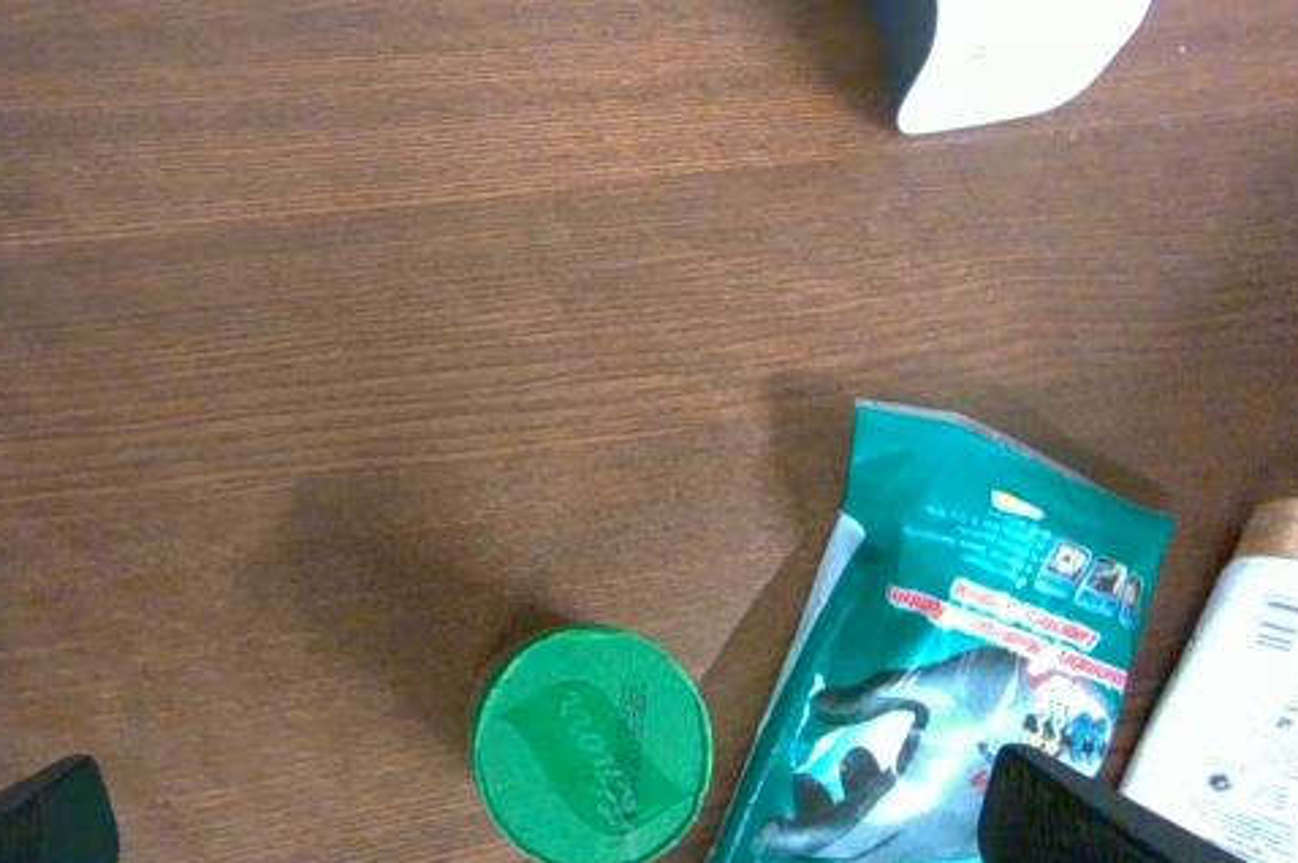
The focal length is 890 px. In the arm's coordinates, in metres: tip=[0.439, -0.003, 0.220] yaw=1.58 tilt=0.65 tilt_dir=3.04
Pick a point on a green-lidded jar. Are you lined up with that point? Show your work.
Green-lidded jar: pixel (593, 753)
Going straight down, the gripper lands at: (503, 716)
Error right in the image ≈ 0.025 m
Error up in the image ≈ -0.009 m
Image right, in the arm's axes = (cos(yaw), sin(yaw)) = (cos(1.58), sin(1.58)) = (-0.009, 1.000)
Image up, in the arm's axes = (-sin(yaw), cos(yaw)) = (-1.000, -0.009)
Move = error right * image right + error up * image up = 0.025 * (-0.009, 1.000) + (-0.009) * (-1.000, -0.009) = (0.009, 0.025) m
New position = tip + move = (0.439, -0.003) + (0.009, 0.025) = (0.448, 0.022) m
Distance to move = sqrt(0.009^2 + 0.025^2) = 0.027 m
Lined up (within 0.02 m)? 0.027 >= 0.02, so no
